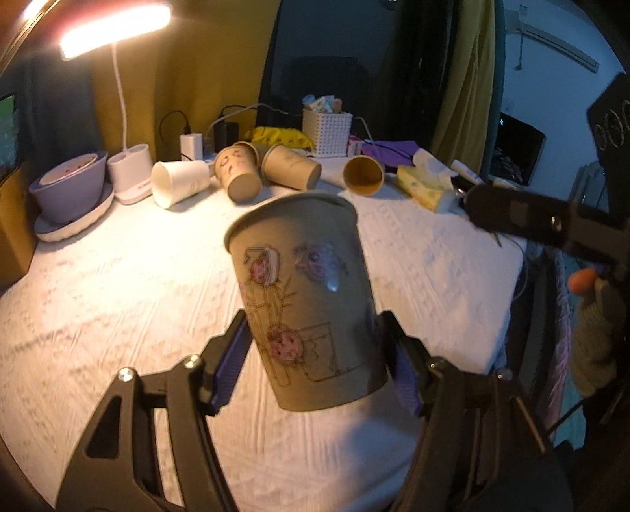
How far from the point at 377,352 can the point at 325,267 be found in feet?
0.14

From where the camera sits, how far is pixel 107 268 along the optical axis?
0.651 feet

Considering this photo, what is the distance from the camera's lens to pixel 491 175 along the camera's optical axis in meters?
0.93

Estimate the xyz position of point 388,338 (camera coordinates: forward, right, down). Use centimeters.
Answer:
(9.6, 3.3, 3.6)

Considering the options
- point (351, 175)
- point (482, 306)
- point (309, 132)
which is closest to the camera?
point (482, 306)

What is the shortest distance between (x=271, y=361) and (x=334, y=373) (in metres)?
0.03

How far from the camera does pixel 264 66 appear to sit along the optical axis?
1.281 ft

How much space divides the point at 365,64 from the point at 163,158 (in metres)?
0.78

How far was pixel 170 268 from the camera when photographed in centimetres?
22.2

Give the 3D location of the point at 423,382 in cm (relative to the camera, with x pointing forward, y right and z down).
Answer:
(6.6, 3.7, 4.3)

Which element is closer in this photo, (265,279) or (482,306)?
(265,279)

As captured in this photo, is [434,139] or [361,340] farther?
[434,139]

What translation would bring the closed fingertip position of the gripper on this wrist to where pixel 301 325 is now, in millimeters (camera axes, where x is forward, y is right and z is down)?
(-47, -4, -10)

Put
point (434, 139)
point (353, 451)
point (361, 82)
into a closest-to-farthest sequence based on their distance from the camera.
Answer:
point (353, 451), point (361, 82), point (434, 139)

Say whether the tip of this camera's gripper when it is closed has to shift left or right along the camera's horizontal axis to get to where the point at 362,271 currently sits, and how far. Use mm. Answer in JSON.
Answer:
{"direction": "right", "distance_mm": 21}

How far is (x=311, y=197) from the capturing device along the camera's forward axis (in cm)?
9.3

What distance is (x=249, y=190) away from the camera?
0.33 m

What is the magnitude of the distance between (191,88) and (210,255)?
0.37m

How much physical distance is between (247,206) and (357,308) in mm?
288

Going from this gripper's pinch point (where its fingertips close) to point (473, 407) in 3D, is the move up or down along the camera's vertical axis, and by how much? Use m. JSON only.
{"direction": "down", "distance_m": 0.017}

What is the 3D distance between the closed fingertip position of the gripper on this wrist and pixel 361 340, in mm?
48

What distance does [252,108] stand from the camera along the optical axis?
42.8 centimetres

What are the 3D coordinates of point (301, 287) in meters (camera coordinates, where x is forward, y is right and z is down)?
(0.086, -0.004, 0.012)

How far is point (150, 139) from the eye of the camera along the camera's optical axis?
13.42 inches

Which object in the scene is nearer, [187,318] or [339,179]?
[187,318]

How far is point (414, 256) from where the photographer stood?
11.46 inches

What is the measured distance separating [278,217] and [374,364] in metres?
0.07
